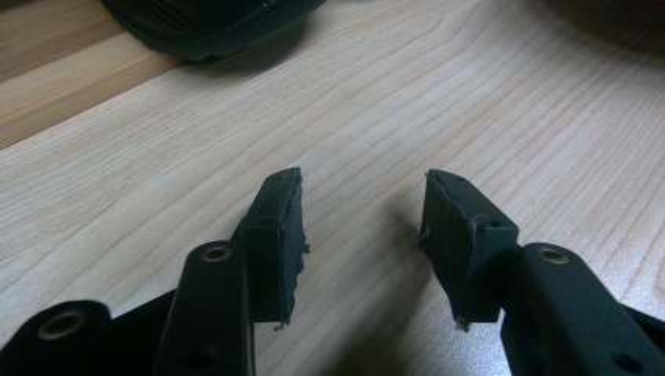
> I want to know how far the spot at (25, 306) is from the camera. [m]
around 0.098 m
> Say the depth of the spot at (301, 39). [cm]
around 15.7 cm
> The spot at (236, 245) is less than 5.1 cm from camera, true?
nope
